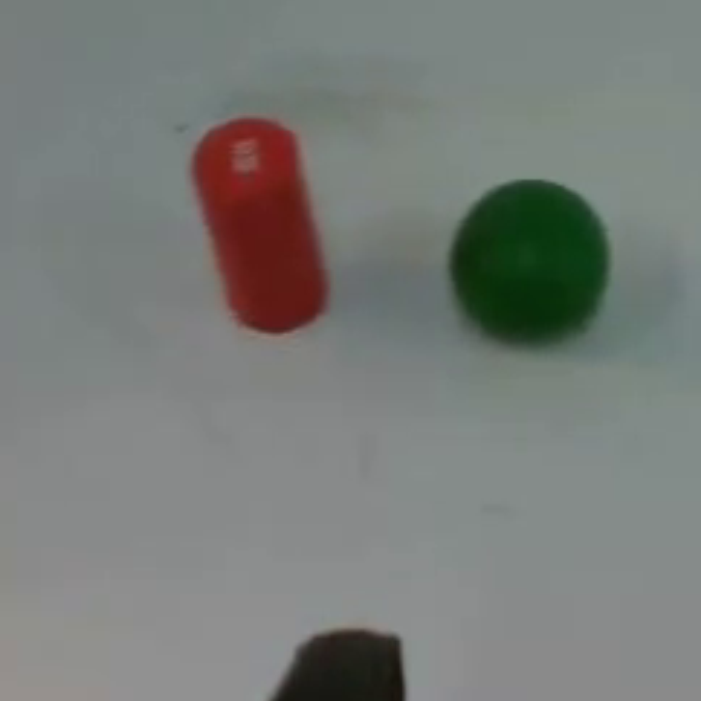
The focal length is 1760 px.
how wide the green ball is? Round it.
4 centimeters.

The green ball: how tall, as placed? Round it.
4 centimeters.

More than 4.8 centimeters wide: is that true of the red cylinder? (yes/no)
No.

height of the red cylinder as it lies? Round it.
6 centimeters.

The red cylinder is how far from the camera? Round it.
45 centimeters.

